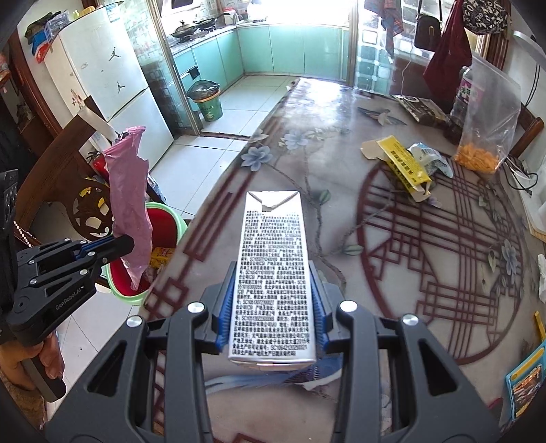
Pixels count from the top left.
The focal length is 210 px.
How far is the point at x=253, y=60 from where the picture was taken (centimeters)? 212.6 centimeters
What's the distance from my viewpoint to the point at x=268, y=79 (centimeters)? 218.3 centimeters
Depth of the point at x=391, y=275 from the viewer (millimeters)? 247 millimeters
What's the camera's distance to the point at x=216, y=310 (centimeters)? 7.8 centimeters
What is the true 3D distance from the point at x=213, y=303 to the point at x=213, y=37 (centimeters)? 251.0 centimeters
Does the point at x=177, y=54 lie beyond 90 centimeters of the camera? yes
